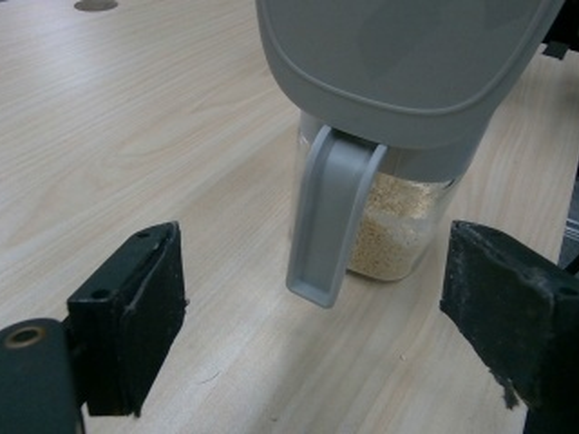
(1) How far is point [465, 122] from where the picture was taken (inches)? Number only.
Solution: 4.3
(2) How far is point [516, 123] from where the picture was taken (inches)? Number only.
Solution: 12.6
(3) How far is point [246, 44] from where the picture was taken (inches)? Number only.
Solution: 15.6
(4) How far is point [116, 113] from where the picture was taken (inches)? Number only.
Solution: 11.5
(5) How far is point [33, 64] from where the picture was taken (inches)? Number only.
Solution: 13.3
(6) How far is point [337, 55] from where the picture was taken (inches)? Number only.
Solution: 4.5
